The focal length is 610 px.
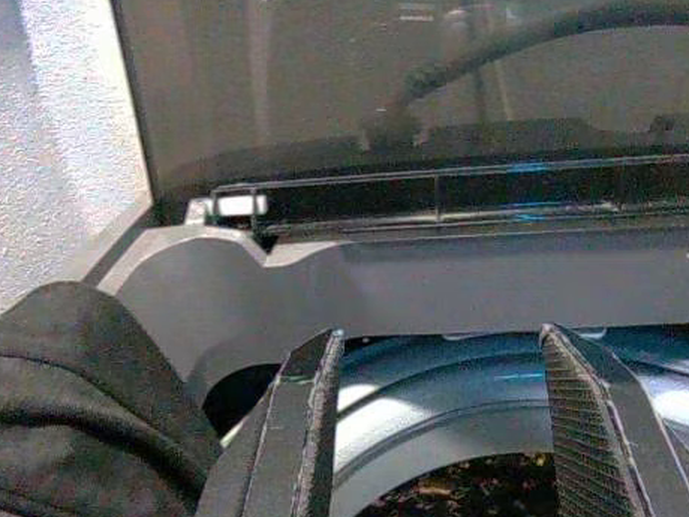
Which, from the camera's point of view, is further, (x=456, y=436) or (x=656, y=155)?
(x=456, y=436)

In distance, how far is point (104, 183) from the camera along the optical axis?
0.594 metres

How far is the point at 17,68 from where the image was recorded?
0.525 meters

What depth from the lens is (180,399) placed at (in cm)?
28.4

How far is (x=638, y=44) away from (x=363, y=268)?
0.634 ft

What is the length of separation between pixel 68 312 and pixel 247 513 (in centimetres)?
22.0

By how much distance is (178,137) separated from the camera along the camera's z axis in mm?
354

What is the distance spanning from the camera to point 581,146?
1.153ft

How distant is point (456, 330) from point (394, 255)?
63mm

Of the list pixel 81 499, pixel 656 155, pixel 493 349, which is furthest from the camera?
pixel 493 349

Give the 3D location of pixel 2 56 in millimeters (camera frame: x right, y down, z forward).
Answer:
(-278, -164, 508)

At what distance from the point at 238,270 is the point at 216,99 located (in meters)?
0.097

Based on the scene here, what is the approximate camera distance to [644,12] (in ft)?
1.037

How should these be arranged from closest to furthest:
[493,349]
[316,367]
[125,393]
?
[316,367]
[125,393]
[493,349]

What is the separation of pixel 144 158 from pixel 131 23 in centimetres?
7.3

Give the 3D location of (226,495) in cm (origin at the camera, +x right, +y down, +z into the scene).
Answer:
(-1.4, 2.8, 7.2)

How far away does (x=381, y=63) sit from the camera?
0.340 m

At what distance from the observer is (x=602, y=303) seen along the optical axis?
0.347 m

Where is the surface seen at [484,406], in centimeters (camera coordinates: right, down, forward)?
(9.7, 10.2, 41.6)

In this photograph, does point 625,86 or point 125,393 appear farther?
point 625,86

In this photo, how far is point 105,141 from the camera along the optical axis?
0.580 m

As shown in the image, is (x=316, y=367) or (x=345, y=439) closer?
(x=316, y=367)

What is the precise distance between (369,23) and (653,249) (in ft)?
0.650
